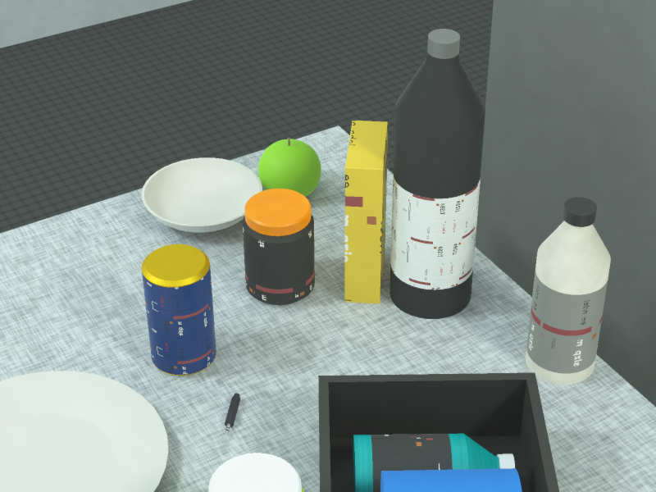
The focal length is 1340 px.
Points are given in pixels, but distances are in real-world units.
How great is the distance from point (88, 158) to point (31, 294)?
157.5 centimetres

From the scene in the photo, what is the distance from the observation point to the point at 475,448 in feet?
3.861

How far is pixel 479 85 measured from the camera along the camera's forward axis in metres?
3.240

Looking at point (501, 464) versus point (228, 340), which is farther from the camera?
point (228, 340)

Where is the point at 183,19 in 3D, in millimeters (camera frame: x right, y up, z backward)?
(-380, 595, -3521)

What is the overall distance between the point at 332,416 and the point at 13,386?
1.048ft

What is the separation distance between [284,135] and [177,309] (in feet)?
5.913

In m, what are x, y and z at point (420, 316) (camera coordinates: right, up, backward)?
(0.097, -0.074, -1.416)

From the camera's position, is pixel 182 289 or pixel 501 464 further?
pixel 182 289

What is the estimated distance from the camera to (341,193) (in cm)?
160.3

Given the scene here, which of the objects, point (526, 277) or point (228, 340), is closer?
point (228, 340)

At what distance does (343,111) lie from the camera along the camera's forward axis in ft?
10.323

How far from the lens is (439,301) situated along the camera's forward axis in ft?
4.600

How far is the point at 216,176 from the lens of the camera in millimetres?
1606

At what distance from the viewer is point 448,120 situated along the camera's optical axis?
1.275 metres

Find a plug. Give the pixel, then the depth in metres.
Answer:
[232, 412], 1.293 metres

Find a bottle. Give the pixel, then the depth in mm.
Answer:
[417, 456], 1164 mm

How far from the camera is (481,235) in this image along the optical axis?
1981 millimetres

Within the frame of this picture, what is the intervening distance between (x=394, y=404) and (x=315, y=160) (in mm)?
408
